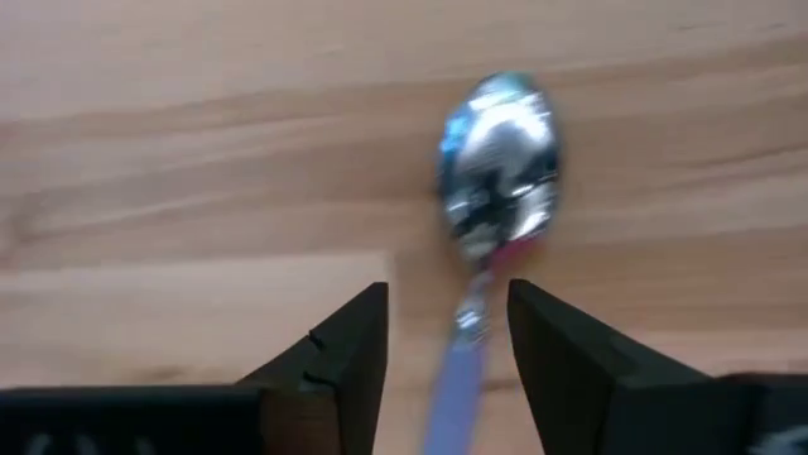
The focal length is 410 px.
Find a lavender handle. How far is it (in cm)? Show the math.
Position in the image: (450, 430)
Opposite edges: (434, 394), (477, 402)
Size in pixels = √((477 − 434)² + (402 − 394)²) = 44 px
Actual size ≈ 1.6 cm
Depth = focal length × actual size / size in pixels = 410 × 1.6 / 44 = 14.9 cm
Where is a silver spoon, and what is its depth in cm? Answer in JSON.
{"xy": [500, 145], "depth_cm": 11.6}
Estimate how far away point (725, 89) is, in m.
0.11
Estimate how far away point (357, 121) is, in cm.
12.5
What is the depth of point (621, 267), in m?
0.13
